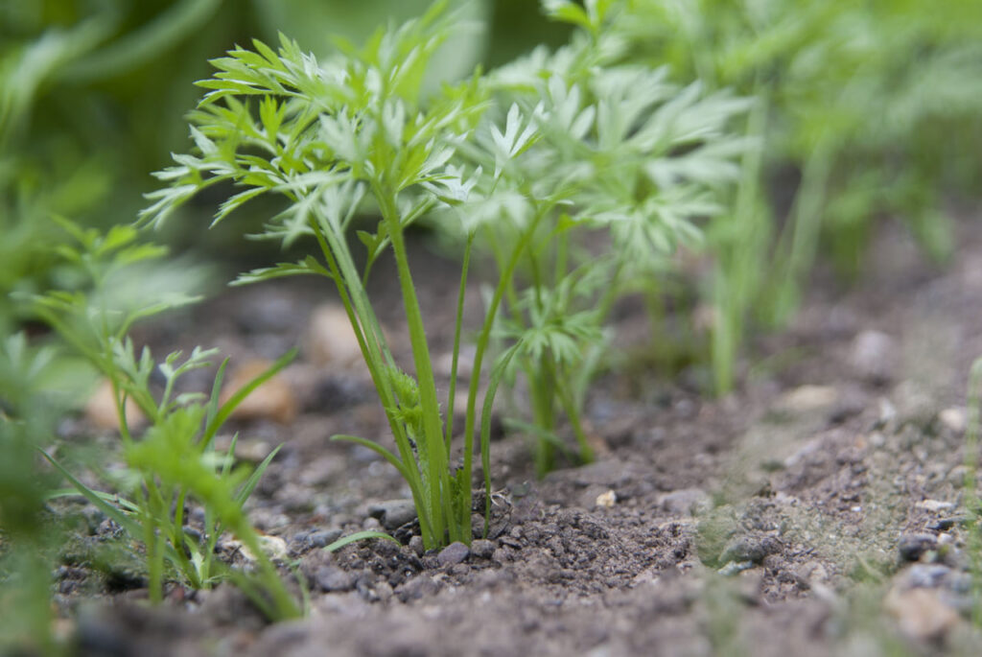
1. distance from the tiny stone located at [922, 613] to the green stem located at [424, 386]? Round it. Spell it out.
four inches
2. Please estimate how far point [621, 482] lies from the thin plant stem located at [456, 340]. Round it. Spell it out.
three inches
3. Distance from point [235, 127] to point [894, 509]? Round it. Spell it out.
seven inches
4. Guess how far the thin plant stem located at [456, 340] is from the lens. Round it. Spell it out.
nine inches
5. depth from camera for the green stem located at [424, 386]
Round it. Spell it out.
nine inches
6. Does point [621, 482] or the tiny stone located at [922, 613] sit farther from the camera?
point [621, 482]
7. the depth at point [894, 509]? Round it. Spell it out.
ten inches
